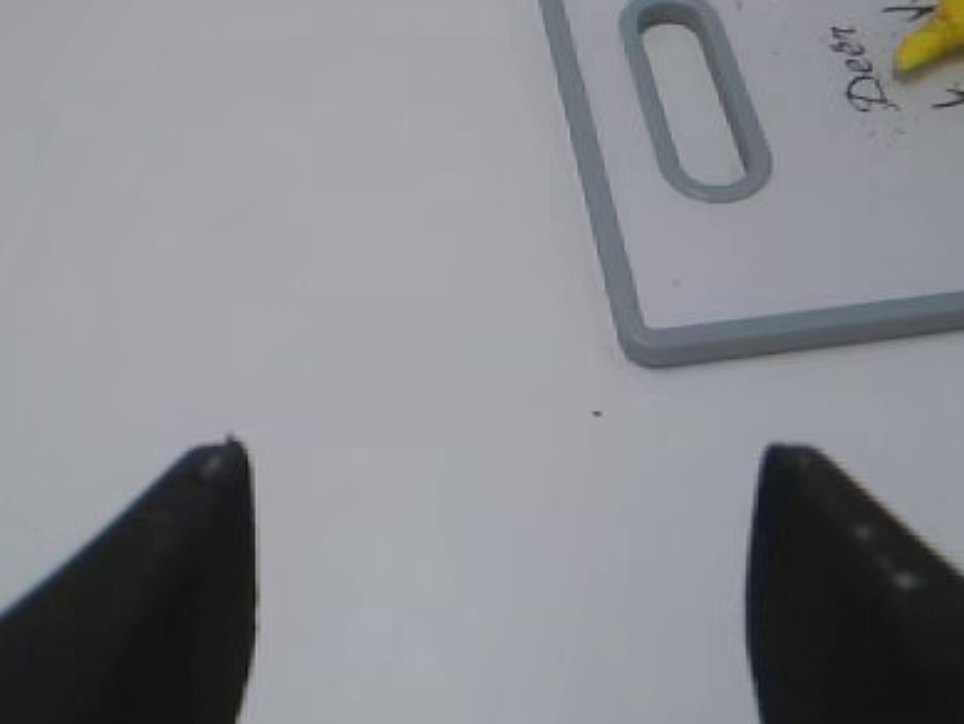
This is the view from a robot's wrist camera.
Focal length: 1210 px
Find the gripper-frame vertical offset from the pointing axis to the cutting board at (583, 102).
down 5.0 cm

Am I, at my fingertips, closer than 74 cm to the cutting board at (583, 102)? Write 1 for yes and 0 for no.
1

